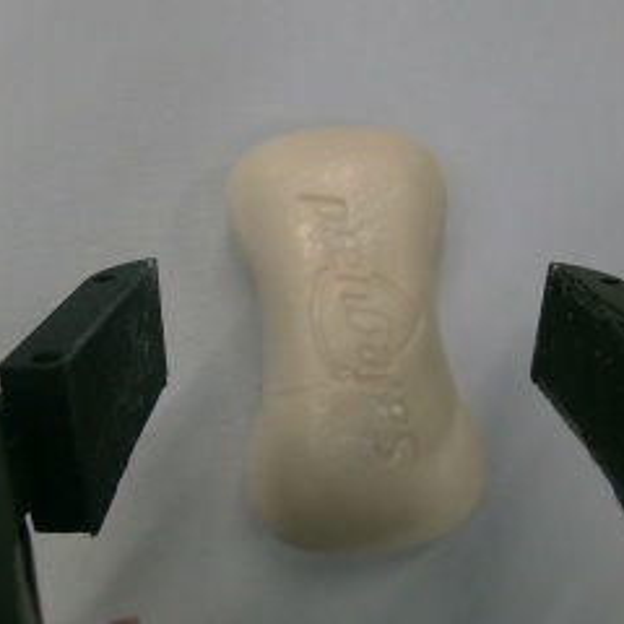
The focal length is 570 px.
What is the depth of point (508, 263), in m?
0.154
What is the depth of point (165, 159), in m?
0.152
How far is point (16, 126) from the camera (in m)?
0.150
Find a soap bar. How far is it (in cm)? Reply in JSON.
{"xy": [365, 461], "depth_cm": 11.2}
